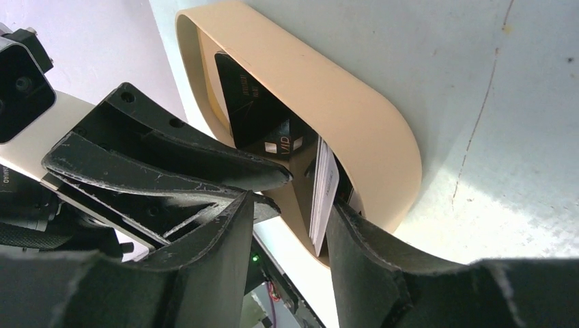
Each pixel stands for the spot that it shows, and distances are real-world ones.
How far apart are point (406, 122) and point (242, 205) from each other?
76 mm

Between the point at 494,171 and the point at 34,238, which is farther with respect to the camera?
the point at 34,238

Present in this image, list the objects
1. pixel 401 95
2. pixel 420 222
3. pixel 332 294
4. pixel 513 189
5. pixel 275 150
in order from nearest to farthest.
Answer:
1. pixel 513 189
2. pixel 401 95
3. pixel 420 222
4. pixel 275 150
5. pixel 332 294

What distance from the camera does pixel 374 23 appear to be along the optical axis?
0.121m

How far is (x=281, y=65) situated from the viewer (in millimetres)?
137

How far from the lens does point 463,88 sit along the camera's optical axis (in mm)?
102

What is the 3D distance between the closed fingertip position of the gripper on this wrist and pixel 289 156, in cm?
5.5

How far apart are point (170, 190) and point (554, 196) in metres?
0.163

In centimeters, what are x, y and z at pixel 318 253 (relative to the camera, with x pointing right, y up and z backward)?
(1.6, -5.2, -17.3)

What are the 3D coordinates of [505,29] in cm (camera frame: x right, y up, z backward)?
(6.2, 3.9, -8.5)

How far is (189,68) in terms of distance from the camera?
0.226 metres

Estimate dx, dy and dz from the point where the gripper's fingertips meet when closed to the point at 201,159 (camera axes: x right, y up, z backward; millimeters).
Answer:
(-54, 20, -32)

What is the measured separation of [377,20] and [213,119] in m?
0.167

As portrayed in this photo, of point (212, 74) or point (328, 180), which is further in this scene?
point (212, 74)

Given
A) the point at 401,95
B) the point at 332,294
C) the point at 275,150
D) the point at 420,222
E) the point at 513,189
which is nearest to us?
the point at 513,189

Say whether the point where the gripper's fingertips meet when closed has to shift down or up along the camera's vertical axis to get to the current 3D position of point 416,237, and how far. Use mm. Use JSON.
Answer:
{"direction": "down", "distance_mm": 23}

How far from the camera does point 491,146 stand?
0.340ft

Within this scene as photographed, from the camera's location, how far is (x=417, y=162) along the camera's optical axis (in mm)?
122

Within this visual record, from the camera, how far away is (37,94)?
165 mm

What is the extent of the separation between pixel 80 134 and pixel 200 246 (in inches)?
5.35

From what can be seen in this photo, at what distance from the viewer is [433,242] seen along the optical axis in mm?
151

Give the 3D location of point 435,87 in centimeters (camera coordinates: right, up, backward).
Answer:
(5.5, 2.9, -11.1)

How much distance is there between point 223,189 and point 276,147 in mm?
58

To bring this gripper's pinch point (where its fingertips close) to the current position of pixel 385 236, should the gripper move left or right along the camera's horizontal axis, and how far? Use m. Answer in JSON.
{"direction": "right", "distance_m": 0.030}

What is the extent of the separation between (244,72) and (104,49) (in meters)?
0.410

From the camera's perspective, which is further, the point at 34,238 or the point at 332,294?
the point at 332,294

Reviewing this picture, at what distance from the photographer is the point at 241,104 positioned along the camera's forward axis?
18.5 centimetres
